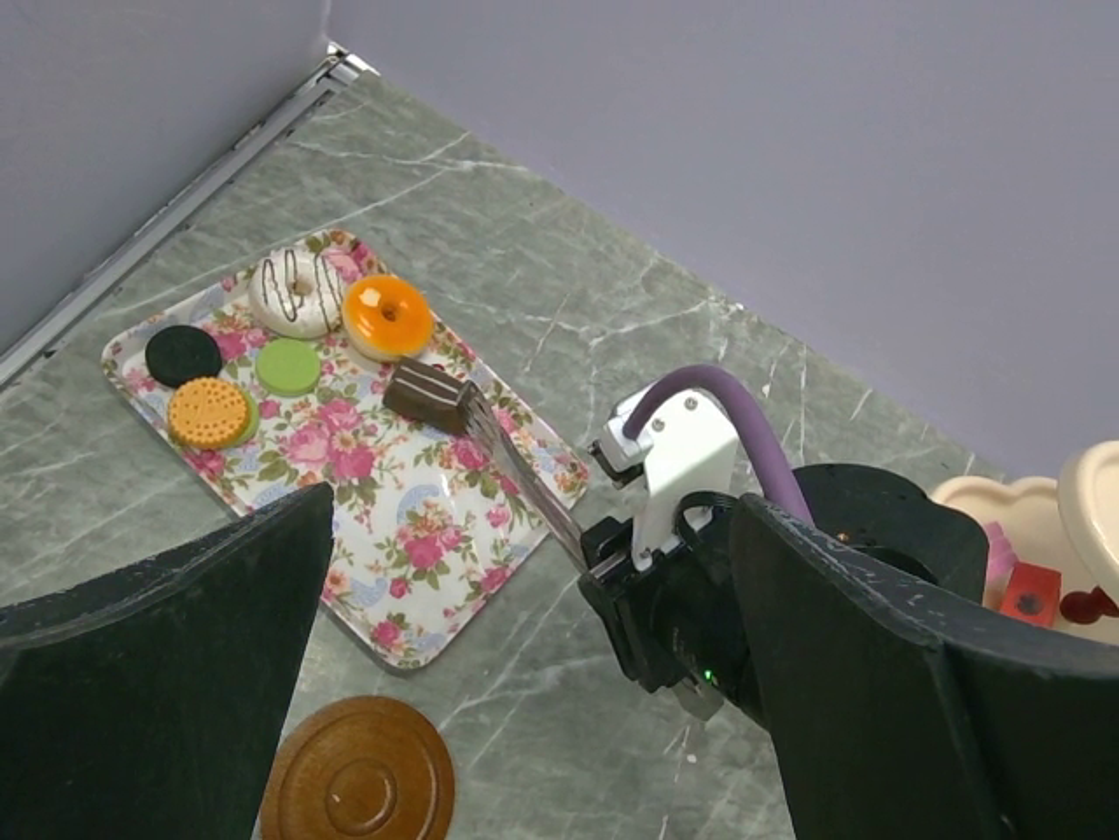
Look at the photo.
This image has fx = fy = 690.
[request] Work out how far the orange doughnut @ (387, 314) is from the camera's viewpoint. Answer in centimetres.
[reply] approx. 52.1 centimetres
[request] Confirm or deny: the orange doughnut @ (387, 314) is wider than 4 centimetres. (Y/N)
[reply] Y
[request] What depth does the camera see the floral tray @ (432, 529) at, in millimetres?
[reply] approx. 486 millimetres
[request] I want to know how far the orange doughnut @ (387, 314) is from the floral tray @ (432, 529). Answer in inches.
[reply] approx. 6.6 inches
